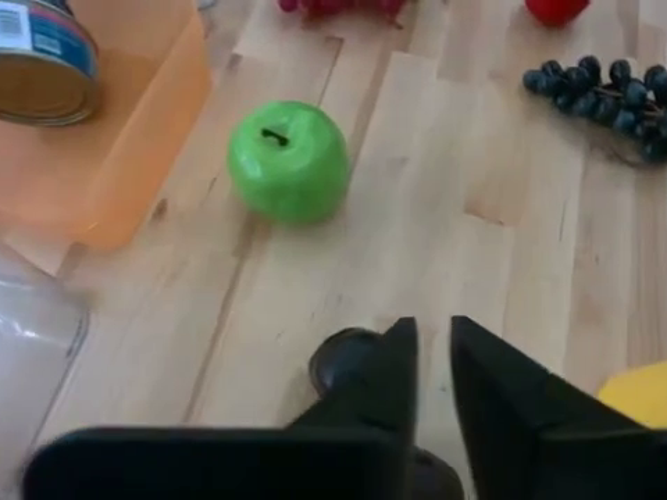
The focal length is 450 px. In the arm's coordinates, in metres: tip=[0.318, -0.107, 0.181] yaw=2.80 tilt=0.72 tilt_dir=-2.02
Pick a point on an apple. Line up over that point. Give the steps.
Apple: pixel (286, 157)
Going straight down, the gripper lands at: (384, 392)
Error right in the picture: about -0.064 m
Error up in the picture: about 0.132 m
Picture right, in the arm's axes = (cos(yaw), sin(yaw)) = (cos(2.80), sin(2.80)) = (-0.942, 0.335)
Picture up, in the arm's axes = (-sin(yaw), cos(yaw)) = (-0.335, -0.942)
Move = error right * picture right + error up * picture up = -0.064 * (-0.942, 0.335) + 0.132 * (-0.335, -0.942) = (0.016, -0.146) m
New position = tip + move = (0.318, -0.107) + (0.016, -0.146) = (0.334, -0.253) m
Length of the move = sqrt(0.016^2 + (-0.146)^2) = 0.147 m
Lined up before the move (within 0.02 m)? 0.147 >= 0.02, so no
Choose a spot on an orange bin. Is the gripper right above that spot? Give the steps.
Orange bin: pixel (64, 181)
Going straight down, the gripper lands at: (384, 392)
Error right in the picture: about -0.237 m
Error up in the picture: about 0.147 m
Picture right, in the arm's axes = (cos(yaw), sin(yaw)) = (cos(2.80), sin(2.80)) = (-0.942, 0.335)
Picture up, in the arm's axes = (-sin(yaw), cos(yaw)) = (-0.335, -0.942)
Move = error right * picture right + error up * picture up = -0.237 * (-0.942, 0.335) + 0.147 * (-0.335, -0.942) = (0.174, -0.218) m
New position = tip + move = (0.318, -0.107) + (0.174, -0.218) = (0.492, -0.325) m
Length of the move = sqrt(0.174^2 + (-0.218)^2) = 0.279 m
Lined up (within 0.02 m)? 0.279 >= 0.02, so no
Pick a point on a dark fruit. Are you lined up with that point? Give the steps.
Dark fruit: pixel (589, 63)
Going straight down, the gripper lands at: (384, 392)
Error right in the picture: about 0.164 m
Error up in the picture: about 0.255 m
Picture right, in the arm's axes = (cos(yaw), sin(yaw)) = (cos(2.80), sin(2.80)) = (-0.942, 0.335)
Picture up, in the arm's axes = (-sin(yaw), cos(yaw)) = (-0.335, -0.942)
Move = error right * picture right + error up * picture up = 0.164 * (-0.942, 0.335) + 0.255 * (-0.335, -0.942) = (-0.240, -0.185) m
New position = tip + move = (0.318, -0.107) + (-0.240, -0.185) = (0.078, -0.292) m
Length of the move = sqrt((-0.240)^2 + (-0.185)^2) = 0.303 m
Lined up (within 0.02 m)? 0.303 >= 0.02, so no
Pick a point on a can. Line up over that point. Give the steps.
Can: pixel (21, 49)
Going straight down, the gripper lands at: (384, 392)
Error right in the picture: about -0.231 m
Error up in the picture: about 0.197 m
Picture right, in the arm's axes = (cos(yaw), sin(yaw)) = (cos(2.80), sin(2.80)) = (-0.942, 0.335)
Picture up, in the arm's axes = (-sin(yaw), cos(yaw)) = (-0.335, -0.942)
Move = error right * picture right + error up * picture up = -0.231 * (-0.942, 0.335) + 0.197 * (-0.335, -0.942) = (0.152, -0.263) m
New position = tip + move = (0.318, -0.107) + (0.152, -0.263) = (0.470, -0.370) m
Length of the move = sqrt(0.152^2 + (-0.263)^2) = 0.304 m
Lined up before the move (within 0.02 m)? 0.304 >= 0.02, so no
